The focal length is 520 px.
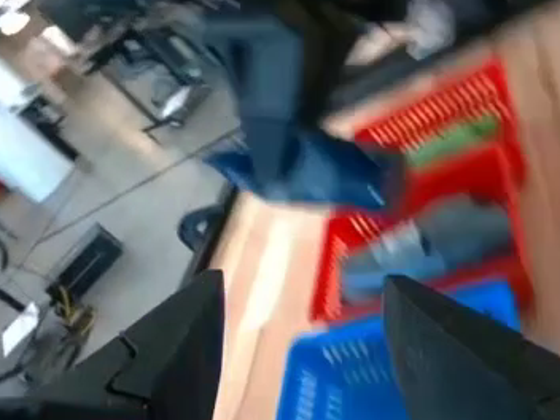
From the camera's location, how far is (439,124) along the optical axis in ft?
1.62

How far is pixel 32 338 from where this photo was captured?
2943mm

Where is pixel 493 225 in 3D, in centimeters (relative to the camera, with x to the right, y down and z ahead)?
(13.1, 0.9, 32.0)

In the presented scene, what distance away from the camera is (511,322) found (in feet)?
0.93

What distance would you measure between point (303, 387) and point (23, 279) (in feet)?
11.65

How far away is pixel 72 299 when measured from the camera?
304.8cm

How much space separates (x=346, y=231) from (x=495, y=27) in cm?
32.8

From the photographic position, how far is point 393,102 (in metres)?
0.63

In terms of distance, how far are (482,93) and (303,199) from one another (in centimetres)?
31.1

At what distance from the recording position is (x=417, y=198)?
442 mm

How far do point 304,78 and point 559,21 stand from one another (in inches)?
17.36

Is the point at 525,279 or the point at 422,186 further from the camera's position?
the point at 422,186

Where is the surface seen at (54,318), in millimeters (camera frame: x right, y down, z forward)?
(-1325, 642, 2976)

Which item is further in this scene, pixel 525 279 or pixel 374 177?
pixel 525 279

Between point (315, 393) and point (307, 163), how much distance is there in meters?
0.21

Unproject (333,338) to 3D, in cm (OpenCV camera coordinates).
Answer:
(3.5, 8.6, 34.8)

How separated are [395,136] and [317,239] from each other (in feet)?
0.43

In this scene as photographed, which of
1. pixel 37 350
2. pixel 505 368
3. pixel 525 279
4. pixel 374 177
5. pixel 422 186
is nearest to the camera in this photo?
pixel 505 368

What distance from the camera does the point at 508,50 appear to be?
21.61 inches

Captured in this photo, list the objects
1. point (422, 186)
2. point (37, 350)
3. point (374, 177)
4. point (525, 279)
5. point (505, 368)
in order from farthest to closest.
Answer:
1. point (37, 350)
2. point (422, 186)
3. point (525, 279)
4. point (374, 177)
5. point (505, 368)

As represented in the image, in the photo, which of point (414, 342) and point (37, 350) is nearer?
point (414, 342)

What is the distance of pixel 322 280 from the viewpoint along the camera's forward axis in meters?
0.41

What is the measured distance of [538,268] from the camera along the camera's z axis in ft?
1.14
